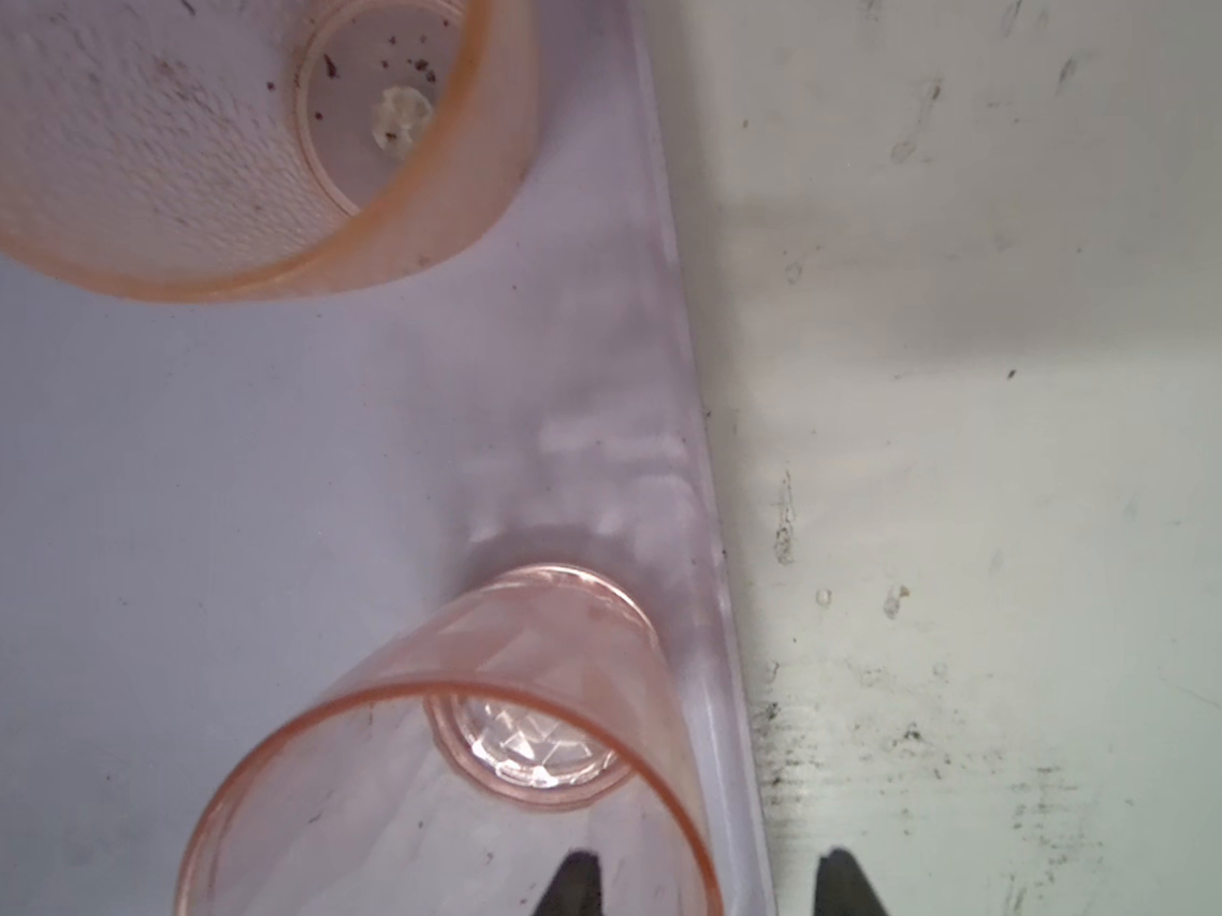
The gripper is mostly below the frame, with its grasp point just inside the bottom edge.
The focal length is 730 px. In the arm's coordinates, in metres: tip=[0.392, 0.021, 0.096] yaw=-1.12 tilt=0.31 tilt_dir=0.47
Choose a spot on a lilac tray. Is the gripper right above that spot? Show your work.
Lilac tray: pixel (59, 523)
Where the gripper would land: (704, 646)
Error right in the image ~ -0.142 m
Error up in the image ~ 0.029 m
Image right, in the arm's axes = (cos(yaw), sin(yaw)) = (cos(-1.12), sin(-1.12)) = (0.436, -0.900)
Image up, in the arm's axes = (-sin(yaw), cos(yaw)) = (0.900, 0.436)
Move = error right * image right + error up * image up = -0.142 * (0.436, -0.900) + 0.029 * (0.900, 0.436) = (-0.036, 0.140) m
New position = tip + move = (0.392, 0.021) + (-0.036, 0.140) = (0.356, 0.161) m
Distance to move = sqrt((-0.036)**2 + 0.140**2) = 0.145 m
Lined up (within 0.02 m)? 0.145 >= 0.02, so no
